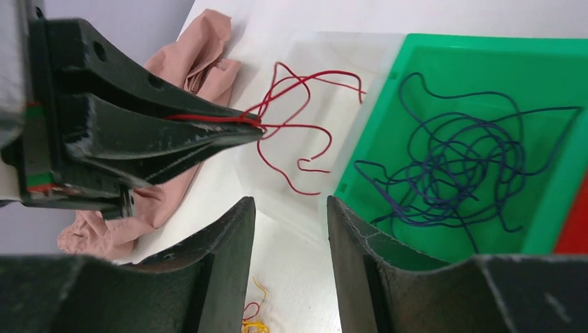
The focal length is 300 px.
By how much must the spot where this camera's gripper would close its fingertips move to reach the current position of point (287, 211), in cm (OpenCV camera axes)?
(-0.3, 2.5, 13.4)

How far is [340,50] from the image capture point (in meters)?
0.271

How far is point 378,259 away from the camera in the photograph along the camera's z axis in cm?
7.2

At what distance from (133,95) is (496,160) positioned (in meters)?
0.243

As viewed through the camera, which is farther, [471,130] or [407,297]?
[471,130]

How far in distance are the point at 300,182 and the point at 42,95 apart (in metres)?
0.254

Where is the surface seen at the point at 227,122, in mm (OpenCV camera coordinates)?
(-39, -27, 179)

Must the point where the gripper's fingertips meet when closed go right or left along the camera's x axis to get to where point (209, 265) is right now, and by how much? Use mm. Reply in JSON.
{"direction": "left", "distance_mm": 17}

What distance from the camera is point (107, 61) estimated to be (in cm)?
11.7

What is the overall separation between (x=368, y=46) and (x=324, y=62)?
0.074 meters

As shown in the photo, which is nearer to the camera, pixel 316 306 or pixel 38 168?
pixel 38 168

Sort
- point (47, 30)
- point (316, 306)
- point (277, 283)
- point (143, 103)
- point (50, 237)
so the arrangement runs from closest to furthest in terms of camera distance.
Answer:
point (47, 30) < point (143, 103) < point (316, 306) < point (277, 283) < point (50, 237)

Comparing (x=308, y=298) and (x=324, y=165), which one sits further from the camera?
(x=324, y=165)

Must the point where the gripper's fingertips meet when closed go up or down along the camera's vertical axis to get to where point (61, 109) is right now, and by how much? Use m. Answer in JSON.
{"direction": "up", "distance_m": 0.037}

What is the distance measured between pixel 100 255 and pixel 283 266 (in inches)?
12.05

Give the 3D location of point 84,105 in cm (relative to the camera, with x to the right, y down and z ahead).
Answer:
(-7.2, -2.1, 10.2)

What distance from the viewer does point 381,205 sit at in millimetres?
252

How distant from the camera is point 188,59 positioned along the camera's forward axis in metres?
0.466

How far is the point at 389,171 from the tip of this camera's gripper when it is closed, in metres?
0.120

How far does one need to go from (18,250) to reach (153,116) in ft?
2.079

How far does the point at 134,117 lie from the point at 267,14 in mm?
398

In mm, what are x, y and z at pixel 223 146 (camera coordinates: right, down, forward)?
(-46, -14, 201)

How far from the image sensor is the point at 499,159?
225 millimetres

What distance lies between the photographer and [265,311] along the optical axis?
0.311m

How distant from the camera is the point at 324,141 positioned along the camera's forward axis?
33.0cm

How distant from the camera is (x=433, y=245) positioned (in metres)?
0.236

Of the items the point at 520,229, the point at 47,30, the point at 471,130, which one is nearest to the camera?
the point at 47,30
